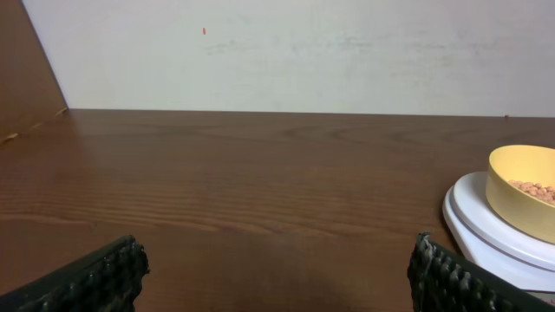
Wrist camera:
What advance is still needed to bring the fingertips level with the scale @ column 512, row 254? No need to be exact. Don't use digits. twelve centimetres
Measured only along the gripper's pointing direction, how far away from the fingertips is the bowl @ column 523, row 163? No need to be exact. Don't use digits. twenty-one centimetres
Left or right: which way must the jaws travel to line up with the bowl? right
